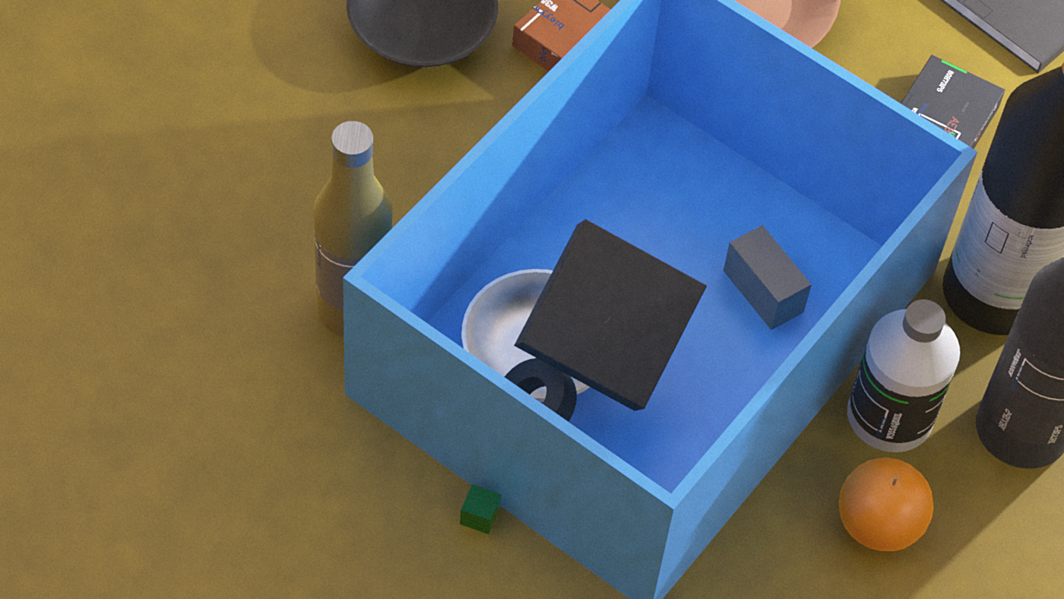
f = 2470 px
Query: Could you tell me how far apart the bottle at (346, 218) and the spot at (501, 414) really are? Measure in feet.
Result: 0.6
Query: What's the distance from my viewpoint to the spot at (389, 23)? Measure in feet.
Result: 7.0
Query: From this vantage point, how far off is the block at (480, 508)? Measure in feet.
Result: 6.2
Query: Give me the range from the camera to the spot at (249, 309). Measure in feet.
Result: 6.5
